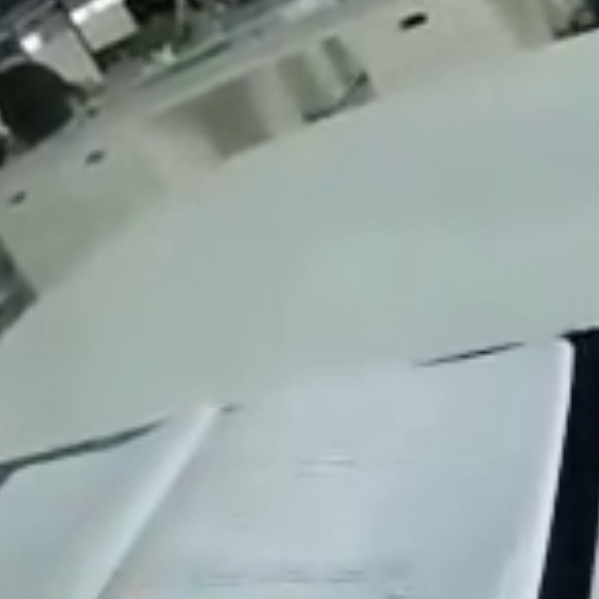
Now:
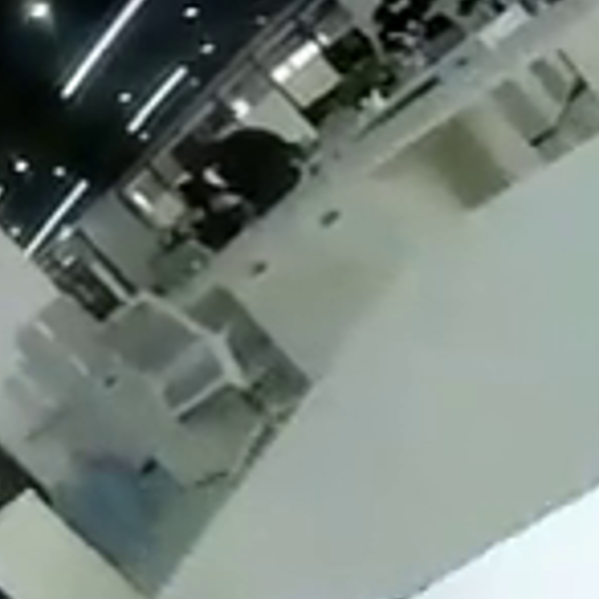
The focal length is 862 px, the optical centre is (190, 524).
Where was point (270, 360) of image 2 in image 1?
[12, 286]
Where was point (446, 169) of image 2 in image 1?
[214, 125]
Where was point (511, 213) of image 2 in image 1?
[259, 168]
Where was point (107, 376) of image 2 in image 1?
out of view
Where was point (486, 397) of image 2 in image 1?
[179, 307]
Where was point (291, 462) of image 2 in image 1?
[11, 354]
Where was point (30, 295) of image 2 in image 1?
out of view
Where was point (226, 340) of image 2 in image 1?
out of view
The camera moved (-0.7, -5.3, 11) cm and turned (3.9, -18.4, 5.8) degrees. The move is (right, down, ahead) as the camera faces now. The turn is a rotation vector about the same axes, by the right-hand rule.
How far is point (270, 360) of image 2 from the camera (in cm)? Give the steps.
In image 1: (12, 286)
Lens distortion: too large to triangulate
Estimated depth ≈ 328.6 cm
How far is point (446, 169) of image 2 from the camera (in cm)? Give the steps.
In image 1: (214, 125)
Lens distortion: too large to triangulate
Estimated depth ≈ 270.1 cm
